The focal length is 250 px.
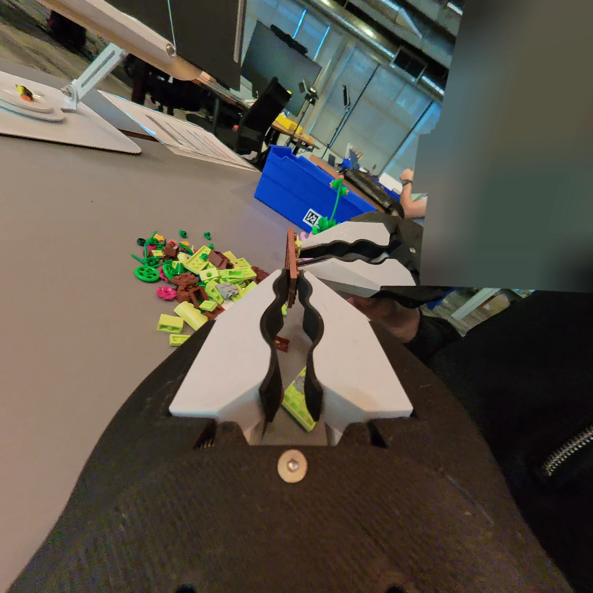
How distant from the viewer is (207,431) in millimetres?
60

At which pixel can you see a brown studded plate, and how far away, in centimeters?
[292,256], 13.4 centimeters

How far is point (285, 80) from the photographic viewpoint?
484.6cm

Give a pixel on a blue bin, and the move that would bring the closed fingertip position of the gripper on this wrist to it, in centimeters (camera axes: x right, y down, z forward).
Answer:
[288,189], offset (-1.5, -20.0, 34.6)

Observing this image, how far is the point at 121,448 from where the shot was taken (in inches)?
2.22

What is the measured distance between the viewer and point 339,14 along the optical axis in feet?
15.59

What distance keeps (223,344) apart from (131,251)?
19.7 centimetres

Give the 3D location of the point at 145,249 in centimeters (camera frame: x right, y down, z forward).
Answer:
(-13.5, -4.2, 22.3)

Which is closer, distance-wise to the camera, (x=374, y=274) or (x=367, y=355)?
(x=367, y=355)

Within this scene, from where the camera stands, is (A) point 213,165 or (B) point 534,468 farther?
(A) point 213,165

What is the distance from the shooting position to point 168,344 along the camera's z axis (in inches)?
7.04

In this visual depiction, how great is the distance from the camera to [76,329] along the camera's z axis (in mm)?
153

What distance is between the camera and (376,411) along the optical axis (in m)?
0.06

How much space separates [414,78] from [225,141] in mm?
5208

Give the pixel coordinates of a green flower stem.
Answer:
(334,212)

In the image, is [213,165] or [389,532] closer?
[389,532]

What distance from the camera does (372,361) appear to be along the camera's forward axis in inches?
3.09

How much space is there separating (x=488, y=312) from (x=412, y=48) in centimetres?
509.9

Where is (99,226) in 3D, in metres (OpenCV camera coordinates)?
(-0.179, -0.064, 0.226)

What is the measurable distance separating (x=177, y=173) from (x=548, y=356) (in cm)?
50.3
